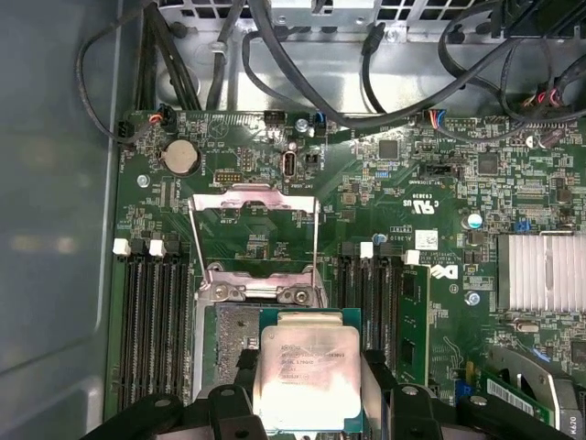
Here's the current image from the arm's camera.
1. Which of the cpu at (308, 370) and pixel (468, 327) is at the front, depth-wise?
The cpu at (308, 370) is the nearer one.
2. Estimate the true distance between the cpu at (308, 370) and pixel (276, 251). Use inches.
approx 3.0 in
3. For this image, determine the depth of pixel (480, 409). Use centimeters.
About 10.3 cm.
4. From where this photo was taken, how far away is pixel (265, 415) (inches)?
I'd say 5.9 in.
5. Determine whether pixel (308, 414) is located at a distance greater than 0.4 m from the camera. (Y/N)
N
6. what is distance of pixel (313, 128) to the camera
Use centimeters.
Maybe 21.7 cm.
